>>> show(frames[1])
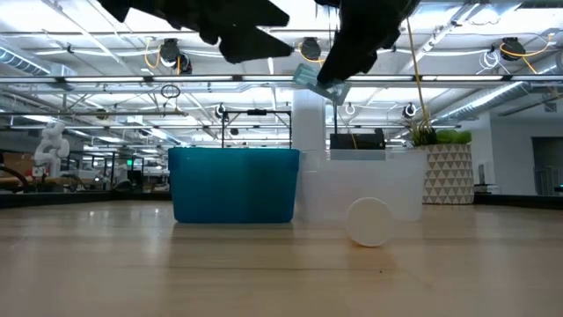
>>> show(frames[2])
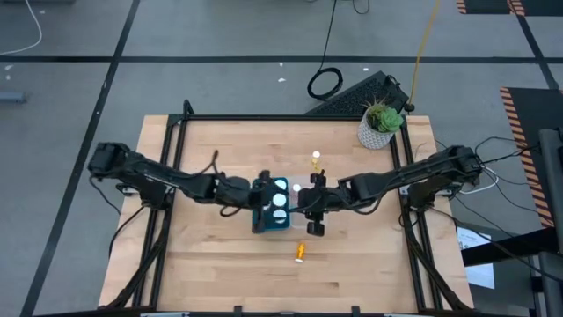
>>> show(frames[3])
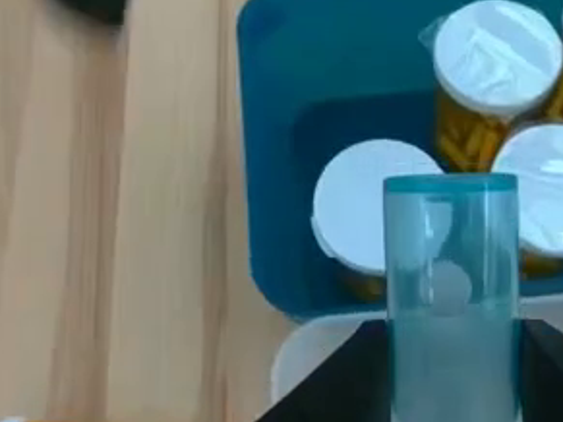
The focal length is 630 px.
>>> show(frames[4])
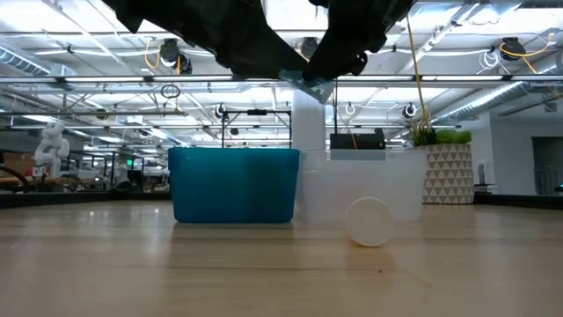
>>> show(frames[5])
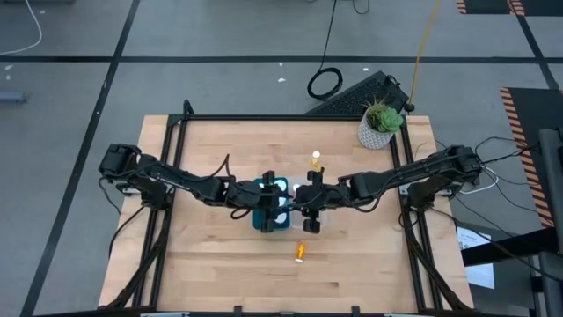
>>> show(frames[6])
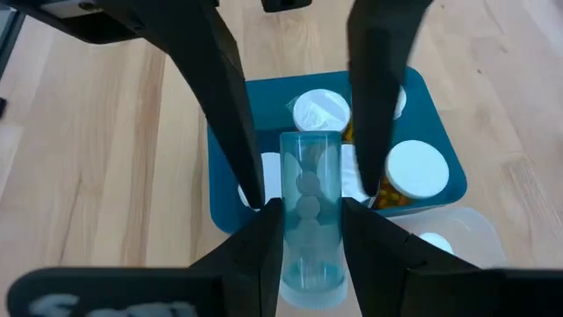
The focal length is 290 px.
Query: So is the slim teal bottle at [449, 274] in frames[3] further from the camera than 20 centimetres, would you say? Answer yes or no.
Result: No
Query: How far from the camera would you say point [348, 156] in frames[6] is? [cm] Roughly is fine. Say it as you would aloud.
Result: Twenty-one centimetres
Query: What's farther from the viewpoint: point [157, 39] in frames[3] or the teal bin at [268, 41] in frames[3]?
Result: Point [157, 39] in frames[3]
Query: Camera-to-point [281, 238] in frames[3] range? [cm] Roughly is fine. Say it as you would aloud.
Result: Twenty-one centimetres
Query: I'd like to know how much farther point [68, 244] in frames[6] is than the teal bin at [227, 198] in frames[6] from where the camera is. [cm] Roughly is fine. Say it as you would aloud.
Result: Four centimetres
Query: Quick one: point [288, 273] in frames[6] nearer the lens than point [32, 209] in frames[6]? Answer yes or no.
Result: Yes
